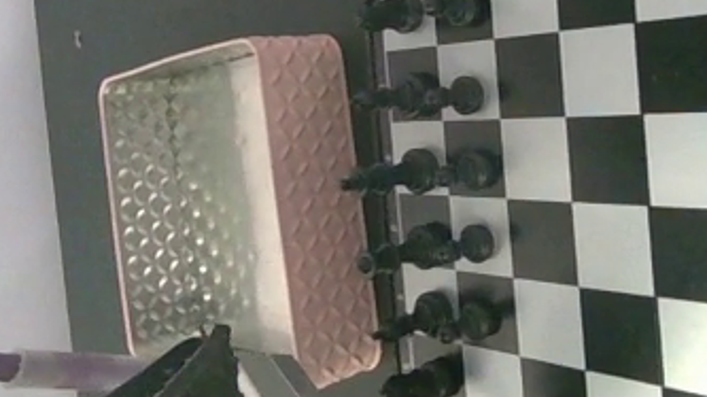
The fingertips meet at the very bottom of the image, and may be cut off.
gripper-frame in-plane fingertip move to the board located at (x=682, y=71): 2.5 inches right / 1.7 inches down
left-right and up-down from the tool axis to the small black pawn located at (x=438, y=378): 0.8 inches left / 7.6 inches down
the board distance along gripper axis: 7.0 inches
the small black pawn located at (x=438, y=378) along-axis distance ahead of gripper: 7.6 inches
